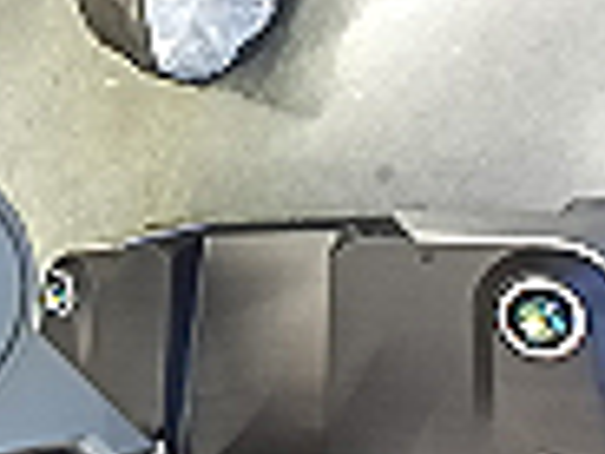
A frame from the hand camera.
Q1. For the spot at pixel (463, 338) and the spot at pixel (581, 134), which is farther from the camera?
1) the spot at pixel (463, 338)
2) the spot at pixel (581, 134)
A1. 2

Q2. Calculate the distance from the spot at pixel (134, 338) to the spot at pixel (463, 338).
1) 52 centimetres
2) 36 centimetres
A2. 2

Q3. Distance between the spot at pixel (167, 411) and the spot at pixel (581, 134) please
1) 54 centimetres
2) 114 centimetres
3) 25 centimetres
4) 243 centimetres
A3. 1

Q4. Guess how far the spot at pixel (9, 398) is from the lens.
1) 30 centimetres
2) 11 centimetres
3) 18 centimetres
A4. 1

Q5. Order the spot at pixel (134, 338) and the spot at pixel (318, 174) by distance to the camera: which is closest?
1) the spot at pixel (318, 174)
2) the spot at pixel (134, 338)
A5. 2

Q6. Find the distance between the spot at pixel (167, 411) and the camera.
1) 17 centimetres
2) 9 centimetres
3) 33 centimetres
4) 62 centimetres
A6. 4

